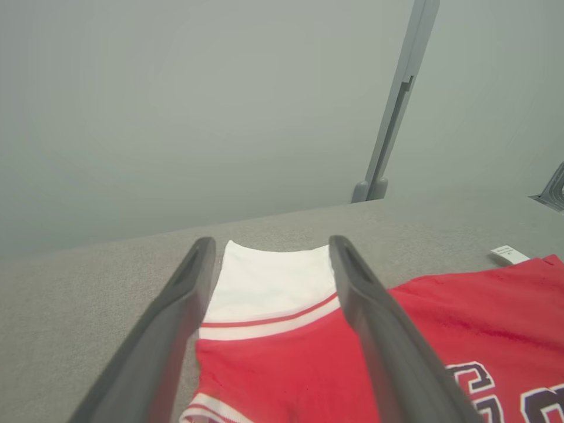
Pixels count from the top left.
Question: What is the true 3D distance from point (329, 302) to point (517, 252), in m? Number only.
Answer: 0.250

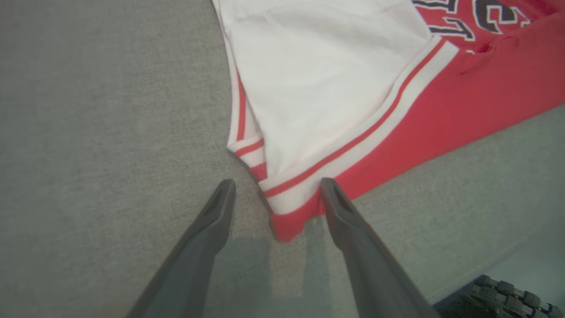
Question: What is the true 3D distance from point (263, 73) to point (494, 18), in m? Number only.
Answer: 0.222

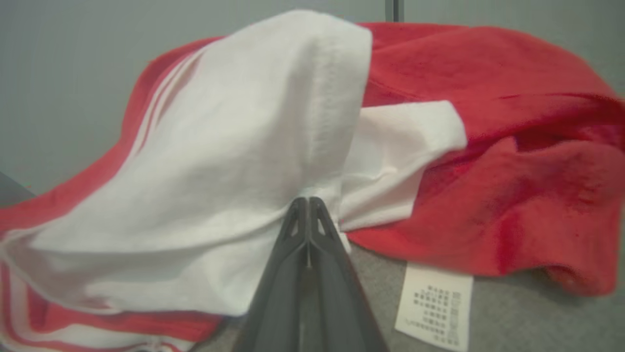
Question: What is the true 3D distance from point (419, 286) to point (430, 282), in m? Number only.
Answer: 0.004

